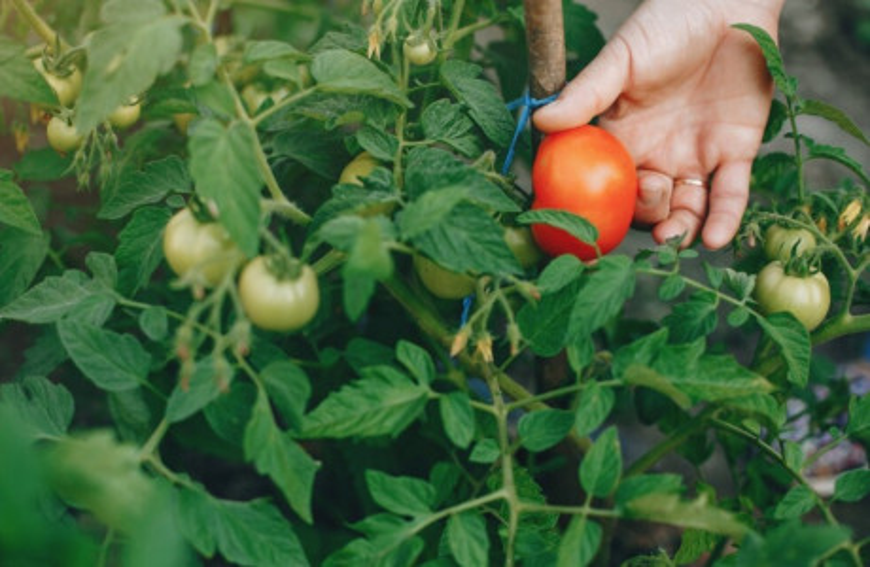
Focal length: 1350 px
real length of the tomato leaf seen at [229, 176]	6.4 cm.
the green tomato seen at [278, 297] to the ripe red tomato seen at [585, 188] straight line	21.4 cm.
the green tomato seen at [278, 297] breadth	3.8 cm.
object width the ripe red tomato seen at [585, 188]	5.8 cm.
